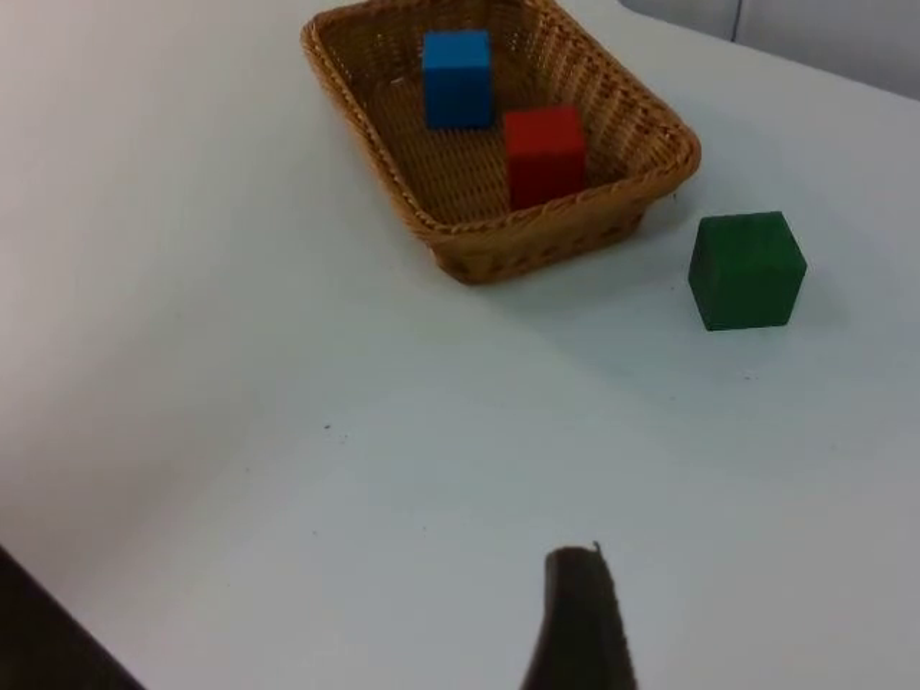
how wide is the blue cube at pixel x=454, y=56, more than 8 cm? no
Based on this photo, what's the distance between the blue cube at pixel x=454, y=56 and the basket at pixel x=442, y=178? 9.0 cm
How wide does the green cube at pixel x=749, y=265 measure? 7.3 cm
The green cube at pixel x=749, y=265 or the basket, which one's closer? the green cube
